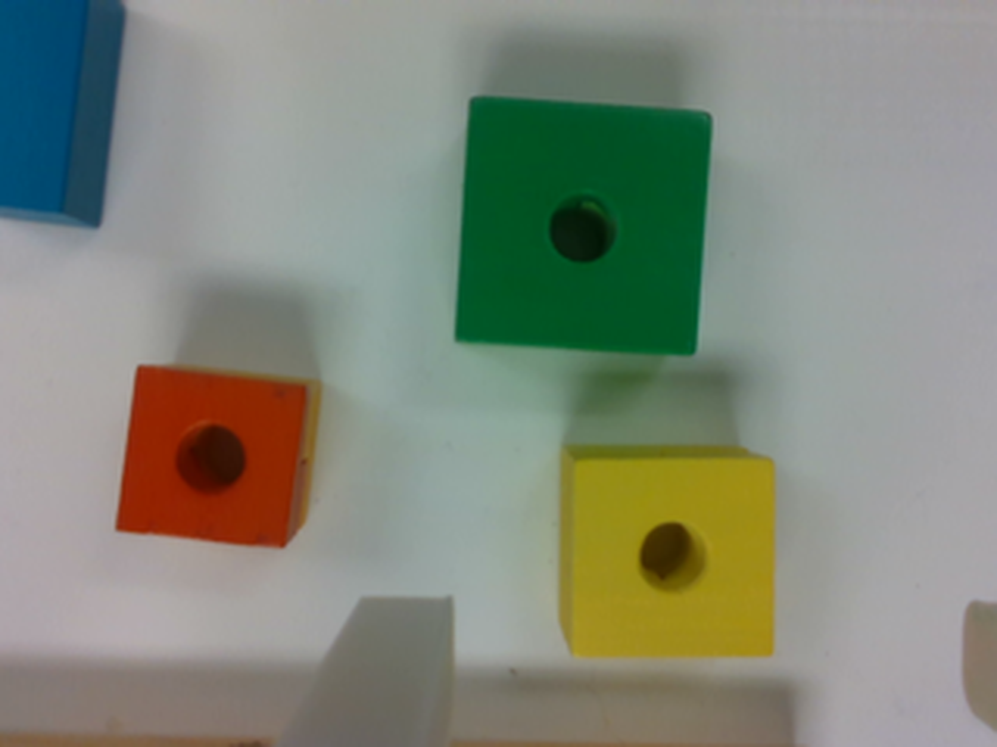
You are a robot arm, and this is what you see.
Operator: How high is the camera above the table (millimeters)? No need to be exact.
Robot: The camera is at 257 mm.
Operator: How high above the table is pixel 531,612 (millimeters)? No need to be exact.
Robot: It's 0 mm up.
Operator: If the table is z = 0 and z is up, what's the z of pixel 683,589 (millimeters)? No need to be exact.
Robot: It's 28 mm up.
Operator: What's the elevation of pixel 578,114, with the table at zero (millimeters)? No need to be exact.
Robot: Its height is 31 mm.
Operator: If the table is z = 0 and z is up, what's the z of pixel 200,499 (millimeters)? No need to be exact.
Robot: Its height is 29 mm.
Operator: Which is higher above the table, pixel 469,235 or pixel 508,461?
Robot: Pixel 469,235 is higher.
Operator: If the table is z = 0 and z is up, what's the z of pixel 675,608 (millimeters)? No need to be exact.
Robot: Its height is 29 mm.
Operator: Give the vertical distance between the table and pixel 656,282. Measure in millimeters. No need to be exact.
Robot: Its height is 30 mm.
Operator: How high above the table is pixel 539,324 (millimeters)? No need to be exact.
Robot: It's 30 mm up.
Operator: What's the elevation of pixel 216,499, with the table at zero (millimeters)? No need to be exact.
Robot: Its height is 29 mm.
